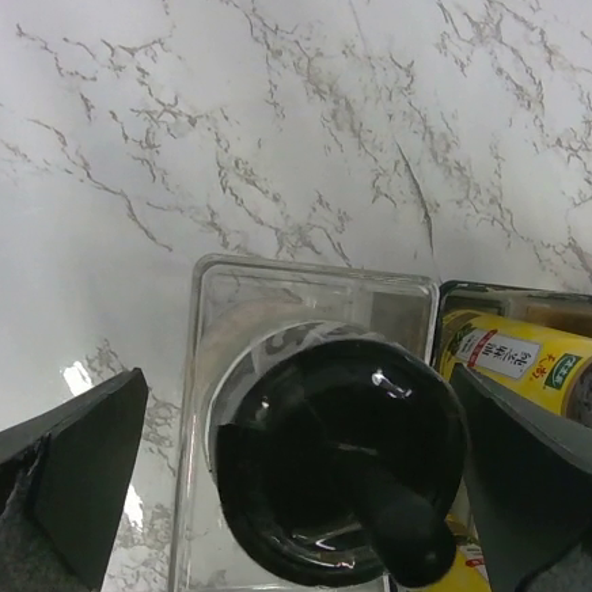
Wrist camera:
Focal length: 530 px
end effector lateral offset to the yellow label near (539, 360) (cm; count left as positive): -7.6
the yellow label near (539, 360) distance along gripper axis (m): 0.013
